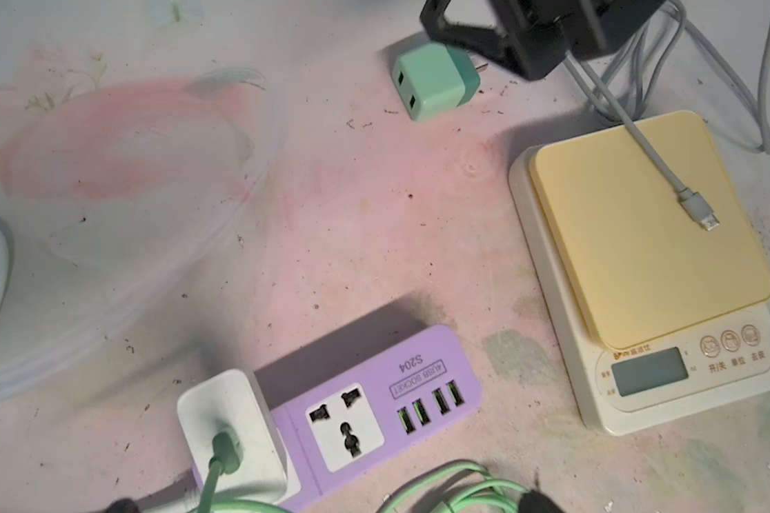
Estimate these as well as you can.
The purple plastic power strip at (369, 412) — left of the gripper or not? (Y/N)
N
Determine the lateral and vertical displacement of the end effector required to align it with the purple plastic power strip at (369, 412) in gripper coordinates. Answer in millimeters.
22 millimeters to the right, 104 millimeters down
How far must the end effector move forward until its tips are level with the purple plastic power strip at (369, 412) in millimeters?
122 millimeters
